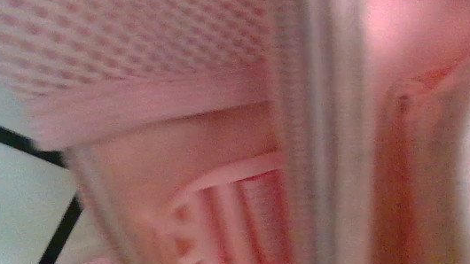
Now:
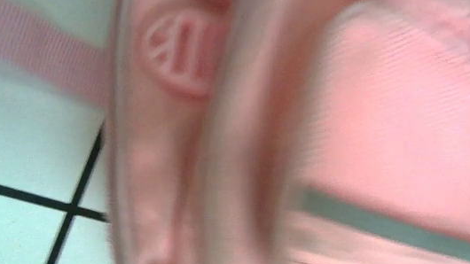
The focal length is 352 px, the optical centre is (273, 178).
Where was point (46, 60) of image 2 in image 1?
out of view
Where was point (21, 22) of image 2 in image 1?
out of view
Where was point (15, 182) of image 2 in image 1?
out of view
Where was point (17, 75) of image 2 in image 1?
out of view
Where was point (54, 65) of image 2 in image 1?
out of view
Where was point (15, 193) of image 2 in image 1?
out of view
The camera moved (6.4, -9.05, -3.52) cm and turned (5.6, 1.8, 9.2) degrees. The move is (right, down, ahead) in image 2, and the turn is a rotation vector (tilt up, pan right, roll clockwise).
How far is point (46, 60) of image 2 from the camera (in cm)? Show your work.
Same point in image 1: out of view, so can't triangulate
Depth ≈ 14.6 cm
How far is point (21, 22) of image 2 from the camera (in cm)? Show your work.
Same point in image 1: out of view, so can't triangulate
Depth ≈ 14.1 cm
